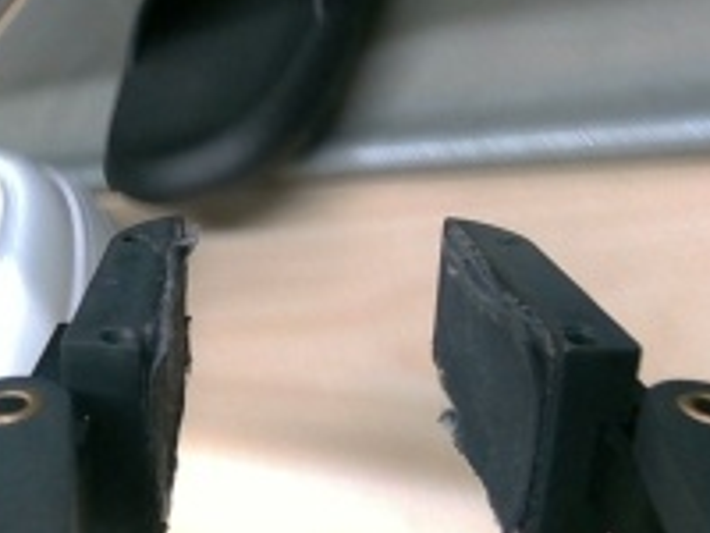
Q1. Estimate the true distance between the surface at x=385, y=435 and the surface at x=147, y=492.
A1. 12.3 centimetres

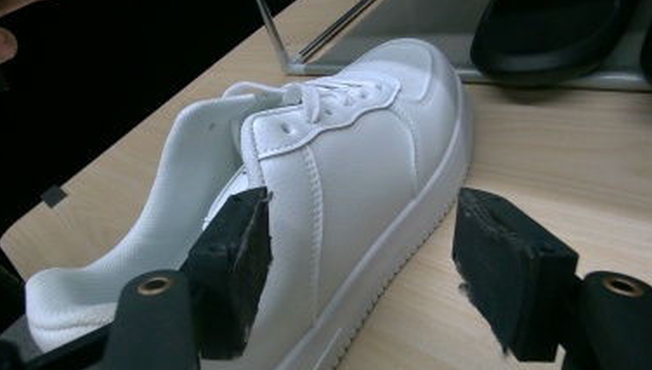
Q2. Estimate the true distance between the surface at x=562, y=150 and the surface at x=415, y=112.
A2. 9.5 centimetres

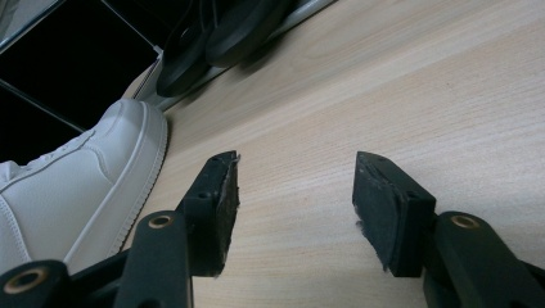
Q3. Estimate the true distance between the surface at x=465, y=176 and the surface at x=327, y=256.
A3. 6.0 centimetres

